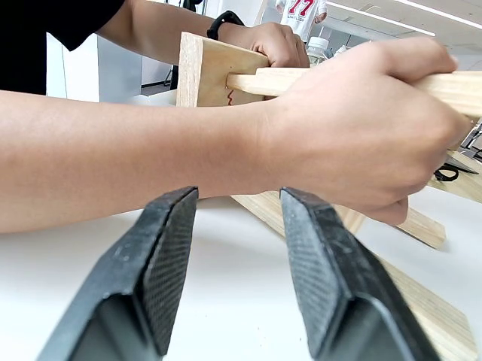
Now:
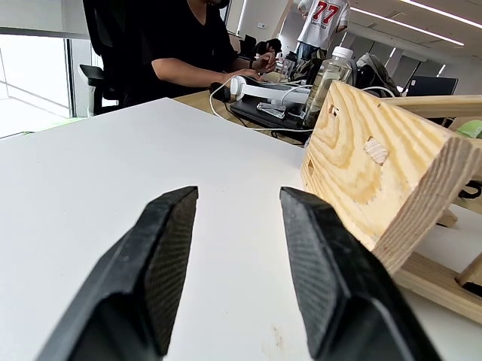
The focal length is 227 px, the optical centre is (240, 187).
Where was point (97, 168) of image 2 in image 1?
hidden
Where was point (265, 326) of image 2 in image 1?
[253, 329]
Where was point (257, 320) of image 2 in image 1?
[245, 322]
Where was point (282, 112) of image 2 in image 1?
hidden
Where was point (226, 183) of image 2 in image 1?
hidden
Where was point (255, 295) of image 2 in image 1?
[242, 295]
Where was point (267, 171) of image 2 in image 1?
hidden
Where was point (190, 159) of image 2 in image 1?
hidden
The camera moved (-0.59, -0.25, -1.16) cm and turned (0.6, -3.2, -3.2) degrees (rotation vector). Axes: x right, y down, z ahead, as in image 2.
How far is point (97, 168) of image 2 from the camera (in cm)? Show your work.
In image 1: hidden, so can't triangulate
Depth ≈ 26.2 cm
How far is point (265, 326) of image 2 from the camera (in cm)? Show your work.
In image 1: (253, 329)
Lens distortion: small
With the camera's turn undone = (253, 329) rotated by (-0.6, 3.2, 3.2) degrees = (258, 334)
Shift in y = 334 − 326 = 8 px, too small to triangulate
Depth ≈ 15.9 cm
